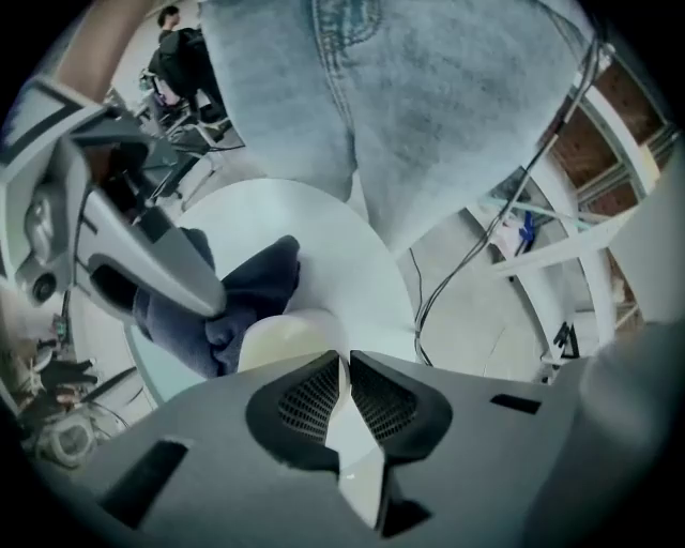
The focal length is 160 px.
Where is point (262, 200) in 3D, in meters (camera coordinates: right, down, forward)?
(-0.117, -0.109, 0.214)

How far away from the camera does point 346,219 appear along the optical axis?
0.669ft

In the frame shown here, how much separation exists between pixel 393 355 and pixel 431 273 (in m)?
0.804

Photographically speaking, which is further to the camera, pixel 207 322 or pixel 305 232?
pixel 305 232

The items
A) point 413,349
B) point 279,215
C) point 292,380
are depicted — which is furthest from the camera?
point 279,215

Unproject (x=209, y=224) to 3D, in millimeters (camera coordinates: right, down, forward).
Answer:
(-212, -79, 210)

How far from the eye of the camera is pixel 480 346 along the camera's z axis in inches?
30.08

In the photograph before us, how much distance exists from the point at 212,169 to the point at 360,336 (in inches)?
75.60

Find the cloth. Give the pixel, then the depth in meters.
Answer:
[252,294], 0.110 meters

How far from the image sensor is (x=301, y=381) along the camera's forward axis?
0.068 meters

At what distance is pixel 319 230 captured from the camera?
20.2 cm

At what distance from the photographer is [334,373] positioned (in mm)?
98

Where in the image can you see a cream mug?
[280, 339]

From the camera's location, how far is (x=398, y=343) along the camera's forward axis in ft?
0.574

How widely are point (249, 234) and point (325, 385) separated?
20.6cm

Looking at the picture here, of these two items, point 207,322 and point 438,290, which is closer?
point 207,322

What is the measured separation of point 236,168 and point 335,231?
1.579 metres

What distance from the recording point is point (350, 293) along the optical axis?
7.35 inches

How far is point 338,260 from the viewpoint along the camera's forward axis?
194 mm
